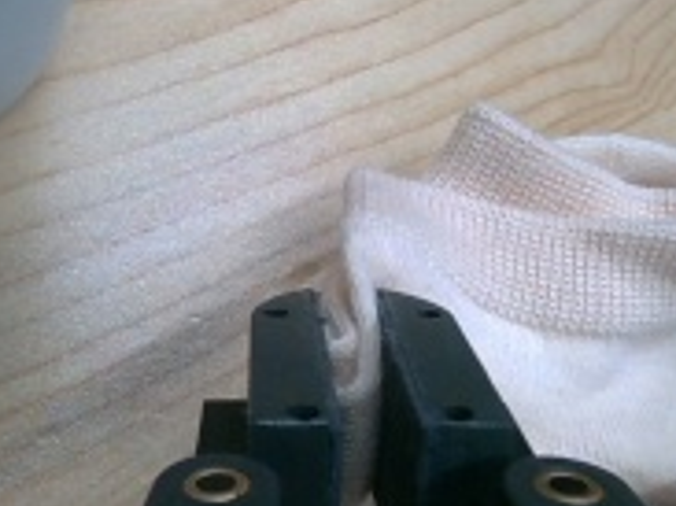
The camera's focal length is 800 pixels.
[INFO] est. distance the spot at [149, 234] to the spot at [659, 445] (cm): 7.7
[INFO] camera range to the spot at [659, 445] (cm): 10.9
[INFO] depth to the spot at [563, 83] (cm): 17.7
